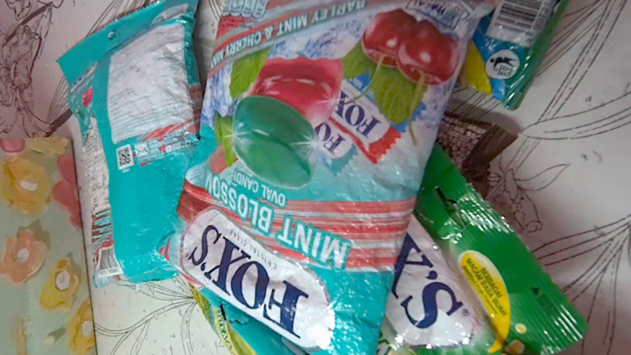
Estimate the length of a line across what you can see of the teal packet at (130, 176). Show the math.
Actual size ~ 16.3 cm
Edges: (129, 14), (131, 282)
Size in pixels = sqrt((131 - 129)**2 + (282 - 14)**2) = 268 px
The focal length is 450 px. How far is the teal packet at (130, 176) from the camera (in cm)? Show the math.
Distance = focal length * actual size / size in pixels = 450 * 16.3 / 268 = 27.4 cm
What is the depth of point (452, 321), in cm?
17.4
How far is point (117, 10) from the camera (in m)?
0.32
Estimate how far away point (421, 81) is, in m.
0.16
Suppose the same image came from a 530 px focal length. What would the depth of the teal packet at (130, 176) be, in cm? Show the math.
Distance = focal length * actual size / size in pixels = 530 * 16.3 / 268 = 32.2 cm
